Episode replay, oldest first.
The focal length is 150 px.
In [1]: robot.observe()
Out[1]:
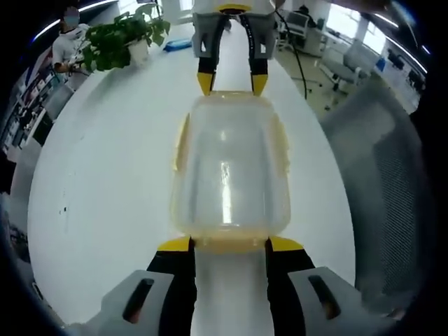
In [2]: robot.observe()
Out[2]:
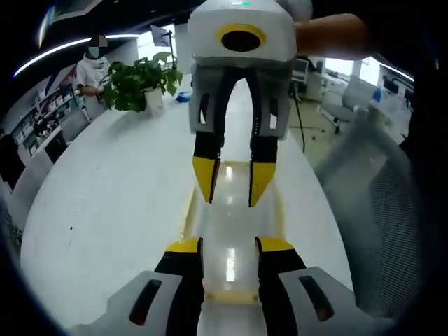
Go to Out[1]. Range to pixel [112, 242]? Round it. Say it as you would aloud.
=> Six inches
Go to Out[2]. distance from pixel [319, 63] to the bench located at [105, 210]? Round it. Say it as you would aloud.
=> One hundred fifty-four inches
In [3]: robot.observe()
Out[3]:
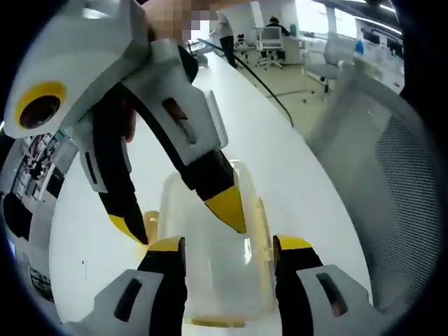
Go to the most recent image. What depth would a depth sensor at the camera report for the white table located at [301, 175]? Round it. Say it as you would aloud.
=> Nine inches
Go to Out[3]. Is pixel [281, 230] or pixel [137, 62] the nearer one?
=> Pixel [137, 62]
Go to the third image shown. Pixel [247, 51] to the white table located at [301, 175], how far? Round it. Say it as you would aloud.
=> One hundred sixty inches
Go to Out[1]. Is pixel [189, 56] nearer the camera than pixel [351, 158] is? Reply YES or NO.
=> NO
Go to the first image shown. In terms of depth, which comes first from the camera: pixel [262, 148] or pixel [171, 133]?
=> Pixel [262, 148]
